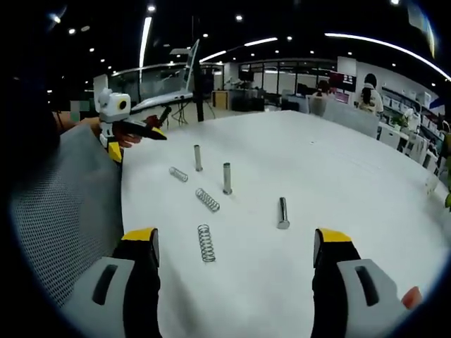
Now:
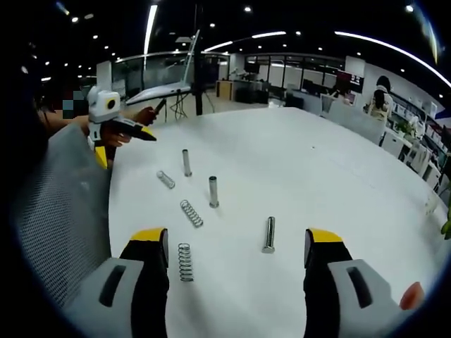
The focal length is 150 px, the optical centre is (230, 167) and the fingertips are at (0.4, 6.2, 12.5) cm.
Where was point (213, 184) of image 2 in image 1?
[227, 171]
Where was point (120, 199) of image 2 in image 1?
[133, 194]
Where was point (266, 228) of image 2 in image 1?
[279, 207]
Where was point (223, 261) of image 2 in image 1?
[242, 239]
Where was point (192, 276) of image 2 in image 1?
[213, 255]
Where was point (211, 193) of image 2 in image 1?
[224, 181]
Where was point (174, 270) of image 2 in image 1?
[192, 252]
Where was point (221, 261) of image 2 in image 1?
[240, 239]
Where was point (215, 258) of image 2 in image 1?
[234, 237]
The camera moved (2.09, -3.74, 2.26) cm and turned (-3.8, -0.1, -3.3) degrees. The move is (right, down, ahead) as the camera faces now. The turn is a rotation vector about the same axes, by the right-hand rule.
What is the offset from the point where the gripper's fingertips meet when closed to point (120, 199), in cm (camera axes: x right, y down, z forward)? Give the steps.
In image 1: (133, 194)
Lens distortion: too large to triangulate
Estimated depth ≈ 23.6 cm
Right of the camera ≈ -22.2 cm
Down from the camera ≈ 6.5 cm
Offset = (right, down, depth) - fingertips = (-22.2, 6.5, 23.6) - (0.4, 6.2, 12.5) = (-22.6, 0.3, 11.1) cm
Between the fingers? no
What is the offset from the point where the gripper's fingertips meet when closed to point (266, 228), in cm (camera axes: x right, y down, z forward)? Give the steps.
In image 1: (279, 207)
Lens distortion: small
Without the rotation = (279, 207) rotated by (3.8, 0.1, 3.3) degrees = (276, 199)
Shift in y = 199 - 228 = -29 px
Pixels from centre = 199 - 167 = 32 px
Depth = (focal length * move down - pixels from centre * move ahead) / shift = (150 * (-3.74) - 32 * 2.26) / (-29) = (-561 - 72.32) / (-29) = -633.32 / (-29) = 21.8 cm
Right of the camera ≈ 5.7 cm
Down from the camera ≈ 9.5 cm
Offset = (right, down, depth) - fingertips = (5.7, 9.5, 21.8) - (0.4, 6.2, 12.5) = (5.3, 3.3, 9.3) cm
Between the fingers? no
